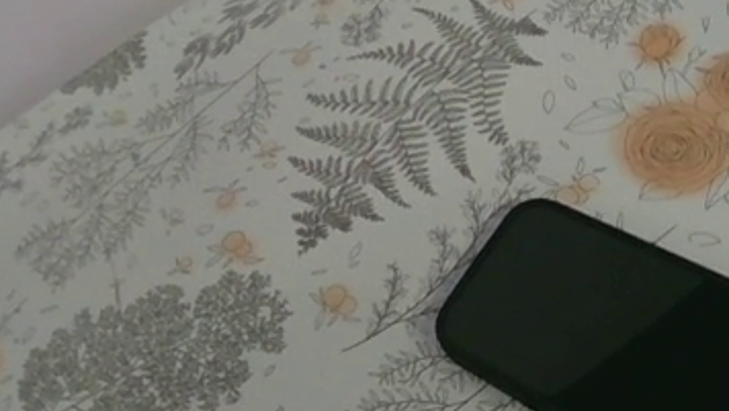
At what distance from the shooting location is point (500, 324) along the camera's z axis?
0.339 m

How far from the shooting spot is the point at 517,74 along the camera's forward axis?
413mm

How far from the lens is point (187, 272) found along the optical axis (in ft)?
1.337

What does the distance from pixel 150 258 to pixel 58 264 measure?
0.052 m

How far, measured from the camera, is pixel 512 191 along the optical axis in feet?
1.255

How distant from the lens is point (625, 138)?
0.380m

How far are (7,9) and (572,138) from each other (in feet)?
0.987

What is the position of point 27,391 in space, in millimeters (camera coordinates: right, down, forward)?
(-153, 84, 397)

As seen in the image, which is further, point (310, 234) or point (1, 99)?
point (1, 99)

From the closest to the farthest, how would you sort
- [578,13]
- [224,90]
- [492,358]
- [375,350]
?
[492,358]
[375,350]
[578,13]
[224,90]

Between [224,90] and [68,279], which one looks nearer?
[68,279]

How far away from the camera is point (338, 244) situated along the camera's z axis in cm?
39.3

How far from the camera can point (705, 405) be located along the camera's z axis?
0.307m

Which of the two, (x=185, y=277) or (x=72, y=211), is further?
(x=72, y=211)

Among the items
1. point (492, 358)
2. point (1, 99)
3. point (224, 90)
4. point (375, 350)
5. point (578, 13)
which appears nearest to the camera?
point (492, 358)

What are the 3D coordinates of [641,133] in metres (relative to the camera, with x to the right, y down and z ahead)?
(0.115, -0.031, 0.379)

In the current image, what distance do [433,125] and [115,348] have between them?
17.6cm

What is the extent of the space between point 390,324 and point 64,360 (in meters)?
0.152

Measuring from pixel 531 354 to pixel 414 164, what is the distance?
10.9 cm

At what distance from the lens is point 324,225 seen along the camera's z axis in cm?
40.0

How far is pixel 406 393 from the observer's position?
13.73 inches

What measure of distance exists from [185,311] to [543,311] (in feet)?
0.517

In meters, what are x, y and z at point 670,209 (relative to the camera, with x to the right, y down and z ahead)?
(0.119, 0.001, 0.358)
